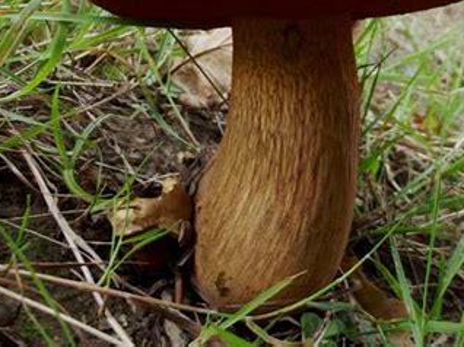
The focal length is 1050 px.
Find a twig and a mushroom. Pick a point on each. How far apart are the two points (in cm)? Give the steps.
Twig: pixel (75, 247), depth ≈ 30.0 cm
Mushroom: pixel (288, 34), depth ≈ 30.2 cm
Gap across the image ≈ 8.7 cm
Depth gap = 30.2 - 30.0 = 0.2 cm
Straight-line distance = sqrt(gap across the image^2 + depth gap^2) = sqrt(8.7^2 + 0.2^2) = 8.7 cm
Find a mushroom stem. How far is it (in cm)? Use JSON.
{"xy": [282, 165], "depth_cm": 30.4}
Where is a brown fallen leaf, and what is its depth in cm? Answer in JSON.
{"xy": [377, 302], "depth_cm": 32.4}
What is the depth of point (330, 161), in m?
0.305
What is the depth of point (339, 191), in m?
0.306
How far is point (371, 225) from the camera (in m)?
0.358
